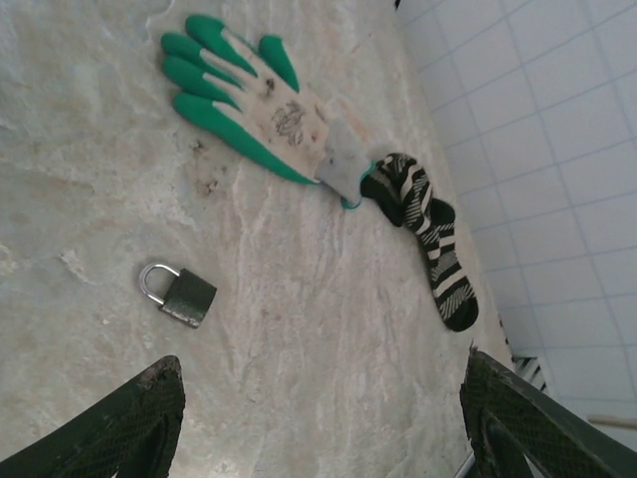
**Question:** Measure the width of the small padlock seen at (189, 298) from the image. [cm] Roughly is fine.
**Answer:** approx. 3 centimetres

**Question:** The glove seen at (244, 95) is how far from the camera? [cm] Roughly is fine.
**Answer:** approx. 32 centimetres

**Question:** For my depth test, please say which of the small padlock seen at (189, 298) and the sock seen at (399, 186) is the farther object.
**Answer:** the sock

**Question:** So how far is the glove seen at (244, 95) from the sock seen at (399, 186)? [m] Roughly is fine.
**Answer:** approx. 0.21 metres

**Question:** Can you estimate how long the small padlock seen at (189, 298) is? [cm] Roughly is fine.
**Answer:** approx. 5 centimetres

